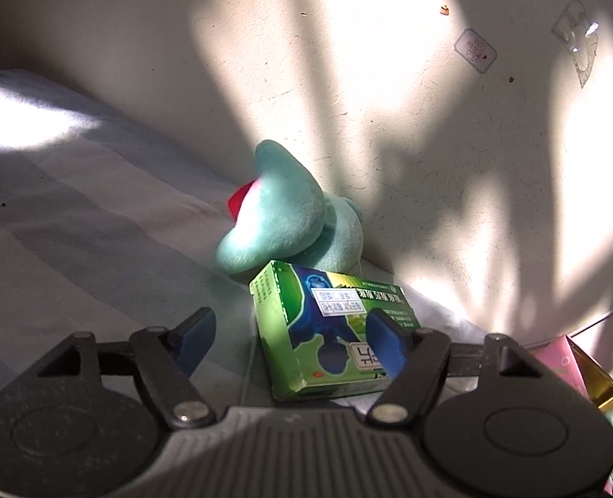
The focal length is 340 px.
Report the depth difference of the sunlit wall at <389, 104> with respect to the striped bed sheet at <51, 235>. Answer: 9.2 centimeters.
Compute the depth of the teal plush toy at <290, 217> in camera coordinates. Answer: 19.6 centimeters.
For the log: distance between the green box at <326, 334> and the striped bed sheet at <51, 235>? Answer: 17.1 centimeters.
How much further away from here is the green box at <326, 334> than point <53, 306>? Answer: 5.2 centimeters.
